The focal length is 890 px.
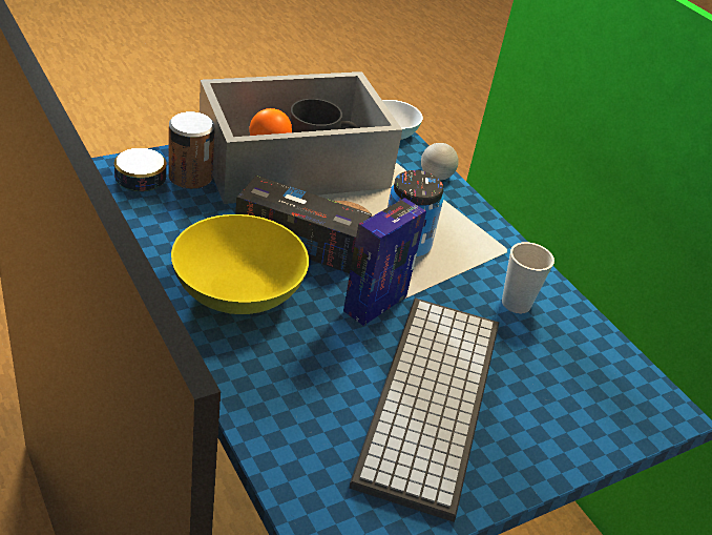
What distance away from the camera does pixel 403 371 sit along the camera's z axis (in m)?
1.215

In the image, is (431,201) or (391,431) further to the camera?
(431,201)

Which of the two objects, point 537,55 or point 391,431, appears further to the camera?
point 537,55

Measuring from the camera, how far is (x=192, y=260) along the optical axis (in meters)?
1.319

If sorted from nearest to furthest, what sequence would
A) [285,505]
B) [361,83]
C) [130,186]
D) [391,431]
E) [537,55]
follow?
[285,505], [391,431], [130,186], [361,83], [537,55]

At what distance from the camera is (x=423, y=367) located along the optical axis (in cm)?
122.7

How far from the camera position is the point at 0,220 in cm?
140.4

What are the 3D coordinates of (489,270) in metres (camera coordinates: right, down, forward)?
(0.214, 0.005, 1.436)

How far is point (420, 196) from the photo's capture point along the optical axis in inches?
53.44

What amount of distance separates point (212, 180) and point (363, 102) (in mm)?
311

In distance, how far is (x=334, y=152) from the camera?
1481 mm

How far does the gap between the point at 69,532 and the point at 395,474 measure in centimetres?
71.5

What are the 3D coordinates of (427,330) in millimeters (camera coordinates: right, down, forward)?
(103, 90, 1283)

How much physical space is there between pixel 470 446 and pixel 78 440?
51.6 centimetres

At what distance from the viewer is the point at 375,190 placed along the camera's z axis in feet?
5.122

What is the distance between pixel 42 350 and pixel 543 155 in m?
1.050

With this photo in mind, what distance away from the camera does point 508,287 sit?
52.96 inches
